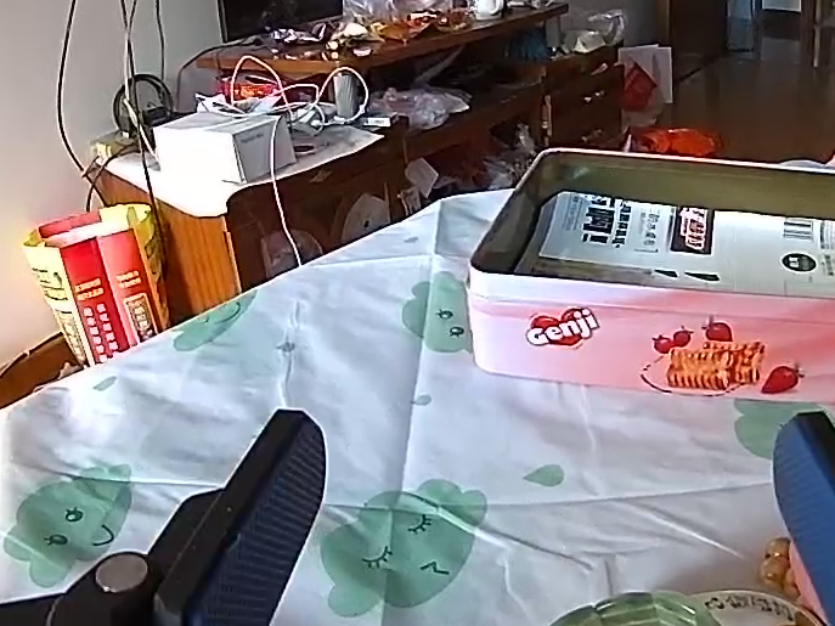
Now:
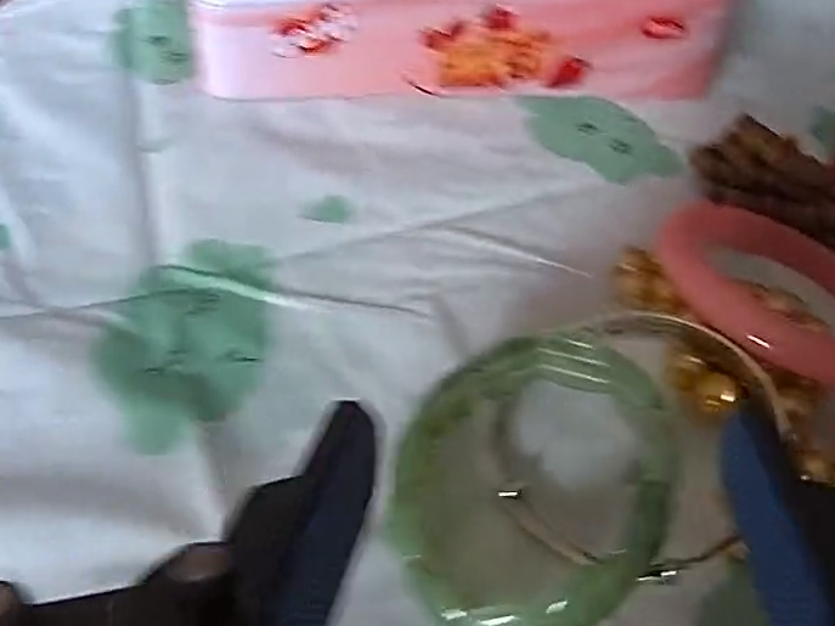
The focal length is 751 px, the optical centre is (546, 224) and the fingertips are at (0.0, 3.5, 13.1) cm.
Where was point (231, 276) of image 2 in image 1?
[450, 510]
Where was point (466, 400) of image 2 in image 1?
out of view
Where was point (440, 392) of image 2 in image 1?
[569, 621]
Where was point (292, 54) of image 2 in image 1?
[544, 344]
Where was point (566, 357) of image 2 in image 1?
[673, 615]
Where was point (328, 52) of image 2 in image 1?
[575, 346]
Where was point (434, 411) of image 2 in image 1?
out of view
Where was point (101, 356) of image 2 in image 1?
[331, 542]
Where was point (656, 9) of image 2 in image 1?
out of view
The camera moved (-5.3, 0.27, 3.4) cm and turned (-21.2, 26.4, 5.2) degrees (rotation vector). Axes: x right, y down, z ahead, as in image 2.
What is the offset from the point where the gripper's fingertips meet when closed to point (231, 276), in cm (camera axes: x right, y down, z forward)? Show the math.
Same point in image 1: (450, 510)
Lens distortion: too large to triangulate
Depth ≈ 18.7 cm
Right of the camera ≈ -8.4 cm
Down from the camera ≈ 1.4 cm
From the fingertips = (right, down, depth) - fingertips = (-8.4, 1.4, 18.7) - (0.0, 3.5, 13.1) = (-8.4, -2.1, 5.6) cm
Between the fingers? no
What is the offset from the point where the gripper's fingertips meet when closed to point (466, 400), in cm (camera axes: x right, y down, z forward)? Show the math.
Same point in image 1: out of view, so can't triangulate
Depth ≈ 15.9 cm
Right of the camera = (x - centre x) × depth / focal length = (466 - 546) × 15.9 / 751 = -1.7 cm
Down from the camera = (y - centre y) × depth / focal length = (400 - 224) × 15.9 / 751 = 3.7 cm
From the fingertips = (right, down, depth) - fingertips = (-1.7, 3.7, 15.9) - (0.0, 3.5, 13.1) = (-1.7, 0.2, 2.8) cm
Between the fingers? no
